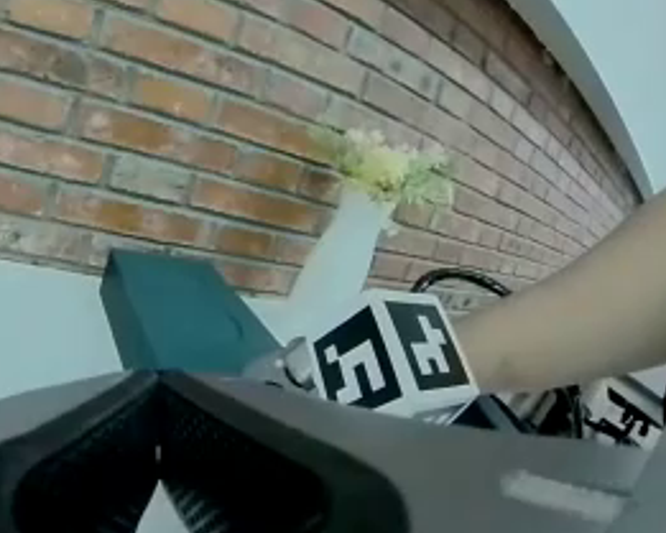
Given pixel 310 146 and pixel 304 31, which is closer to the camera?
pixel 304 31

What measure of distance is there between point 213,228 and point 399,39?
0.455 metres

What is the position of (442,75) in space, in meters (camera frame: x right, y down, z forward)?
(0.233, -0.351, 0.738)

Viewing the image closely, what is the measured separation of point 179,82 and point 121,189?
0.549 ft

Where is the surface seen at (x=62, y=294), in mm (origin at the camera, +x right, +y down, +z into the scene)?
(-325, 50, 403)

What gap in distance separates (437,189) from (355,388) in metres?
0.340

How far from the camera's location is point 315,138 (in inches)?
24.03

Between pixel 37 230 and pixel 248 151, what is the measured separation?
0.327 meters

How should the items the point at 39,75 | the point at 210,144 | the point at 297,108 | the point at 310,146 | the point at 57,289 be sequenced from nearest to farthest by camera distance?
the point at 39,75 → the point at 57,289 → the point at 210,144 → the point at 297,108 → the point at 310,146

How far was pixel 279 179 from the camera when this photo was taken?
0.601 metres

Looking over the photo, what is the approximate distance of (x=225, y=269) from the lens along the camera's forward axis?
61.6cm

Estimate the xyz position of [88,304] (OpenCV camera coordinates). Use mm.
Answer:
(-294, 60, 417)

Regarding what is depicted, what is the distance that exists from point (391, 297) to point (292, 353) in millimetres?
76

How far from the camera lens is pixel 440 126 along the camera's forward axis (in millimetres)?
790

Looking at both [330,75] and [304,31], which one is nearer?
[304,31]

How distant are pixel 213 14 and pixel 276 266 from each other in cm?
42.1

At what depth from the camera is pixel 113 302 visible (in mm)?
404

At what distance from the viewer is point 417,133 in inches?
29.79

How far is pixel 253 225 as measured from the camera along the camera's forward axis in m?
0.611

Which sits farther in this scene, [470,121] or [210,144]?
[470,121]

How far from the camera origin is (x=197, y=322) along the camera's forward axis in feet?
1.277

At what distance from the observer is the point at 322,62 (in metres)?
0.558

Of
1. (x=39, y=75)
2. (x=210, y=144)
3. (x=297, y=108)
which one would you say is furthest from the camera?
(x=297, y=108)
